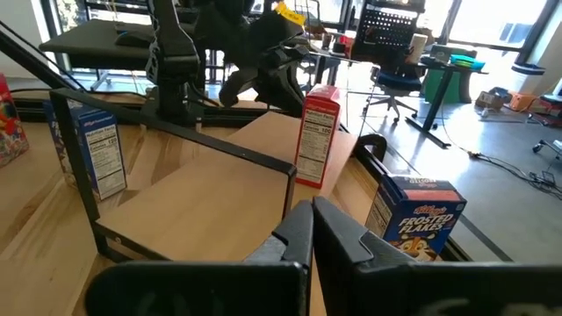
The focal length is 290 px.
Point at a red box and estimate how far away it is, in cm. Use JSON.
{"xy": [320, 111], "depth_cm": 33.4}
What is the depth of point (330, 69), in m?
3.260
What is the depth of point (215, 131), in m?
0.598
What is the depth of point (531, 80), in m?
3.895
